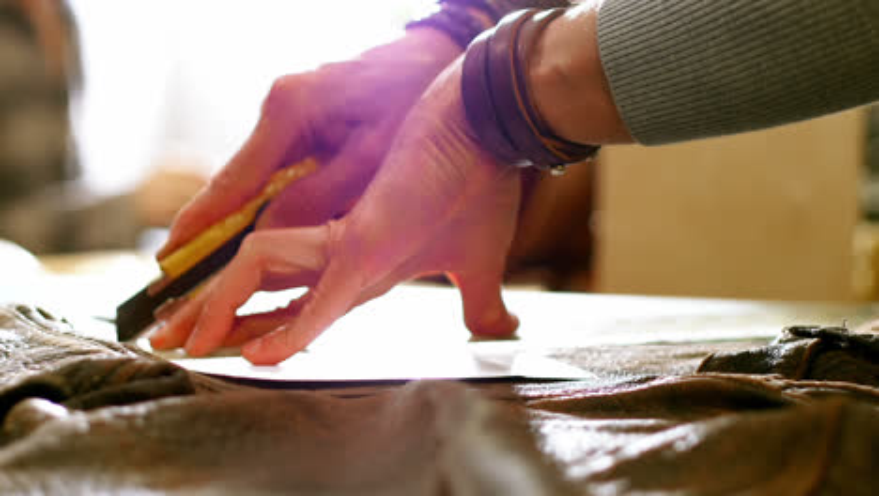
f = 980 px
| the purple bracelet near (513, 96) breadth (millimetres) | 27 |
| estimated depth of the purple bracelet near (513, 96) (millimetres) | 400 |
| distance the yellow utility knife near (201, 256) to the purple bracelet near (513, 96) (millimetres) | 167 |
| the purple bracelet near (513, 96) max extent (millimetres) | 59 |
